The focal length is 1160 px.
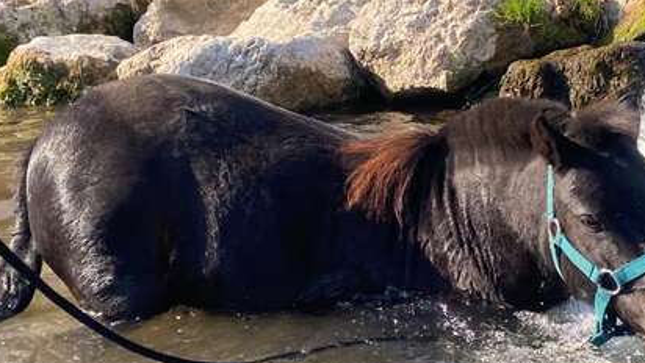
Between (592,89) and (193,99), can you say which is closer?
(193,99)

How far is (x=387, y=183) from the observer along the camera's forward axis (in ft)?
16.9

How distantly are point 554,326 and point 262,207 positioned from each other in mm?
1383

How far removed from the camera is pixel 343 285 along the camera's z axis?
5.23 metres

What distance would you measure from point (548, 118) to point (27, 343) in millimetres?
2587

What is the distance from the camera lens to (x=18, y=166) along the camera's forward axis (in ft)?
18.5

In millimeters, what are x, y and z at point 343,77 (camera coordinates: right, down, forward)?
(204, -1006, 11180)

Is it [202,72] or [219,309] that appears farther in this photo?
[202,72]

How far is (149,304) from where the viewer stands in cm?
518

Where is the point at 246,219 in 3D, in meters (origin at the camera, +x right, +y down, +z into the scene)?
(-0.34, 0.17, 5.16)

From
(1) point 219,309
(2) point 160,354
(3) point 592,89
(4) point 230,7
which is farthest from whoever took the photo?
(4) point 230,7

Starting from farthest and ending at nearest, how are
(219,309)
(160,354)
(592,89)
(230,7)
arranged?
(230,7)
(592,89)
(219,309)
(160,354)

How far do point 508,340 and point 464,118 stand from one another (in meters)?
1.00

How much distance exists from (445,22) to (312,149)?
5.70 meters

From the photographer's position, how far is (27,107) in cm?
1260

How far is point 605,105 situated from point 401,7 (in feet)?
22.1

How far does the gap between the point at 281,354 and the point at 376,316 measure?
48 centimetres

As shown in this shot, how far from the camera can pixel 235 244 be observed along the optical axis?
516cm

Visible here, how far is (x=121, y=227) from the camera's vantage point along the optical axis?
5.10 m

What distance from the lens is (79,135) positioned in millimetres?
5321

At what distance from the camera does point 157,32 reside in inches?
551

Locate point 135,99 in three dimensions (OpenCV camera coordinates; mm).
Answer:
(-870, -383, 5437)
